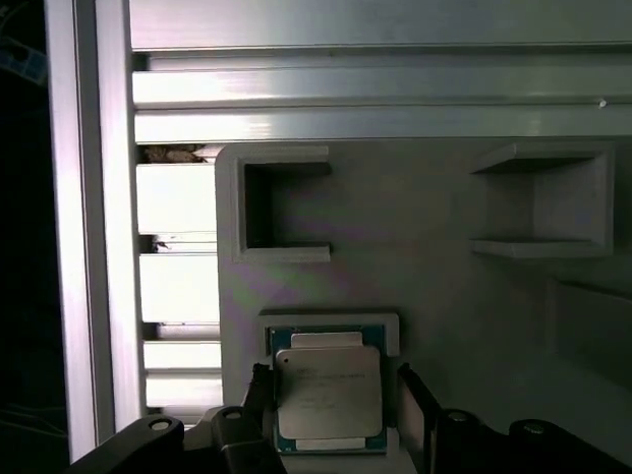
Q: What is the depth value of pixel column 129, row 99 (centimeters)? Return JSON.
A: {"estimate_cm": 17.7}
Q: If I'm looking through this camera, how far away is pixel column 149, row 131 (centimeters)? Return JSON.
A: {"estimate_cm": 17.8}
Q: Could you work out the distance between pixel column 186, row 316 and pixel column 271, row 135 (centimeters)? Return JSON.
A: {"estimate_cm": 8.9}
